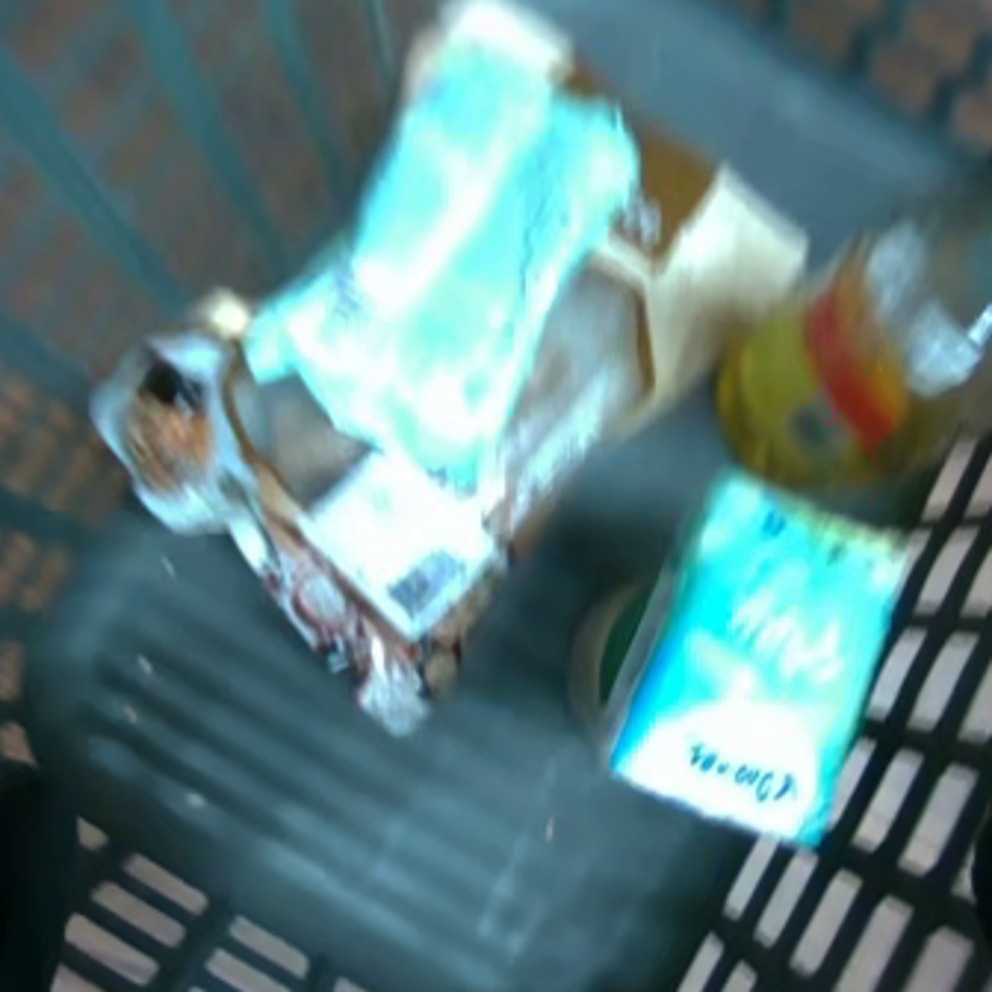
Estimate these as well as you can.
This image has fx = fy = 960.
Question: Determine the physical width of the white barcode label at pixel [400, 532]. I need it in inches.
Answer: I'd estimate 2.0 inches.

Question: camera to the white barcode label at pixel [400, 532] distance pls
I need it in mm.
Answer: It's about 286 millimetres away.

